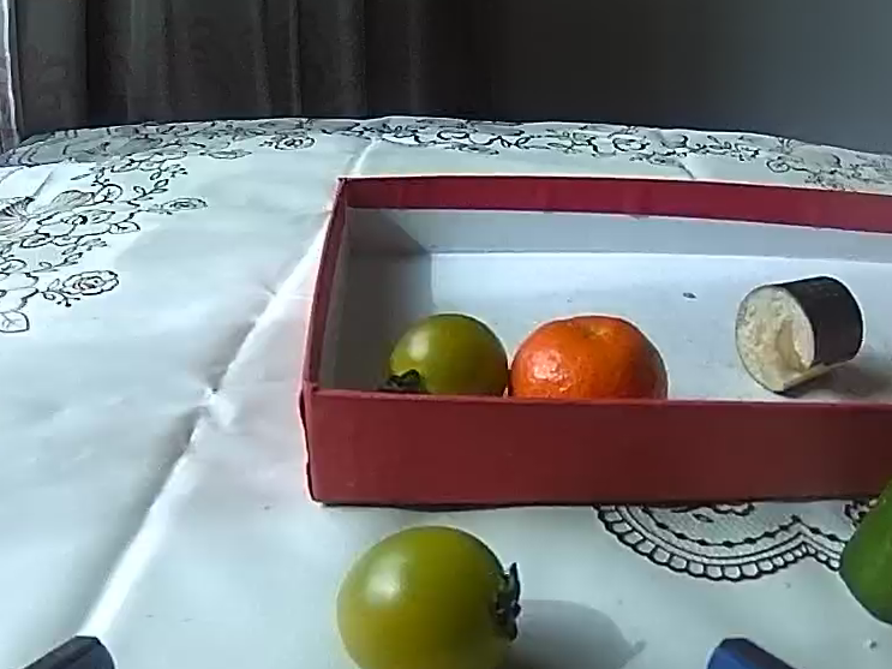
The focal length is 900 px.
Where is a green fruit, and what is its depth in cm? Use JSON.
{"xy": [426, 608], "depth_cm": 16.3}
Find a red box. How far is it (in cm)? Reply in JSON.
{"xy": [666, 255], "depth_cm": 37.8}
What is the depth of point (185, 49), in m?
0.764
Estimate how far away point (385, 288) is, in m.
0.348
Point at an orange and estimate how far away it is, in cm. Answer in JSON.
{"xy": [573, 358], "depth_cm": 23.2}
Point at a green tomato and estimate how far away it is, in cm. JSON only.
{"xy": [447, 353], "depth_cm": 24.0}
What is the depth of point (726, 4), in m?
1.091
